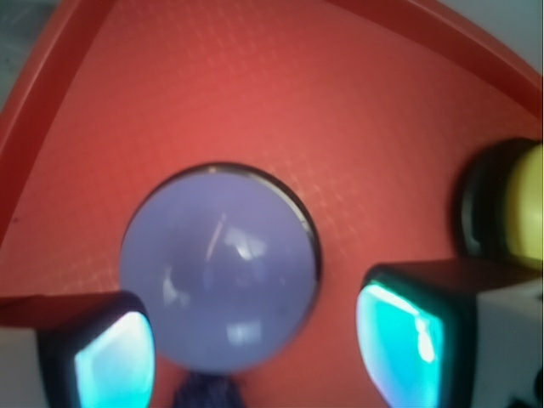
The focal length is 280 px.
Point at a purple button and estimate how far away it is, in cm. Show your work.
Location: (223, 280)
Edge pixels: (170, 180), (275, 352)
Apparent size = √((275 − 170)² + (352 − 180)²) = 202 px
Physical size ≈ 7.0 cm
Distance = focal length × physical size / apparent size = 280 × 7.0 / 202 = 9.7 cm
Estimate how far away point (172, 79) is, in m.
0.13
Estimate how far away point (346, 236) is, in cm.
13.0
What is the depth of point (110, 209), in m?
0.13
